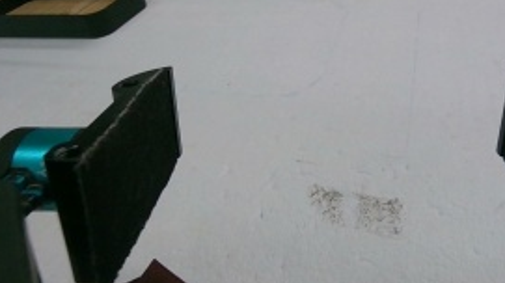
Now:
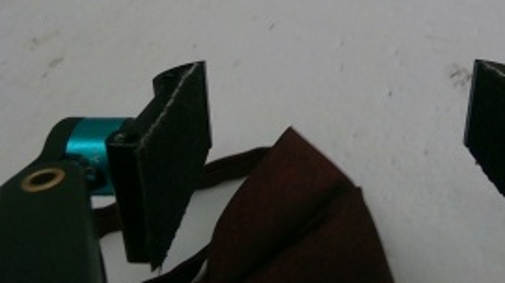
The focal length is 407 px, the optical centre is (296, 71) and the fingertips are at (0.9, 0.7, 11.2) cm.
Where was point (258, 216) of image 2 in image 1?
out of view
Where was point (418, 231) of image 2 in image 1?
out of view
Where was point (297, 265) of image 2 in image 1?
out of view
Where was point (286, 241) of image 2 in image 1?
out of view
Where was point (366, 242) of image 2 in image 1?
out of view
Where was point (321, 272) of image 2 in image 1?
out of view
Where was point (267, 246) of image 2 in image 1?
out of view
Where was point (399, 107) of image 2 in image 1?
[267, 226]
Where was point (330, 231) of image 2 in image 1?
out of view
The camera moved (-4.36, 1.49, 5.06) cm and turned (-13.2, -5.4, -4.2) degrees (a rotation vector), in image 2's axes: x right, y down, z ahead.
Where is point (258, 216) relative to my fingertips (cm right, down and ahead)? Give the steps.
Match in image 1: out of view, so can't triangulate
Estimated depth ≈ 13.1 cm
Right of the camera = (x - centre x) * depth / focal length = (258 - 296) * 13.1 / 407 = -1.2 cm
Down from the camera = (y - centre y) * depth / focal length = (216 - 71) * 13.1 / 407 = 4.7 cm
From the fingertips = (right, down, depth) - fingertips = (-1.2, 4.7, 13.1) - (0.9, 0.7, 11.2) = (-2.1, 4.0, 1.9) cm
Would the fingertips close on that exact spot? no
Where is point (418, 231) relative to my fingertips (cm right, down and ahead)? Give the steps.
Match in image 1: out of view, so can't triangulate
Estimated depth ≈ 13.9 cm
Right of the camera = (x - centre x) * depth / focal length = (418 - 296) * 13.9 / 407 = 4.2 cm
Down from the camera = (y - centre y) * depth / focal length = (231 - 71) * 13.9 / 407 = 5.5 cm
From the fingertips = (right, down, depth) - fingertips = (4.2, 5.5, 13.9) - (0.9, 0.7, 11.2) = (3.3, 4.8, 2.7) cm
Would the fingertips close on that exact spot? no
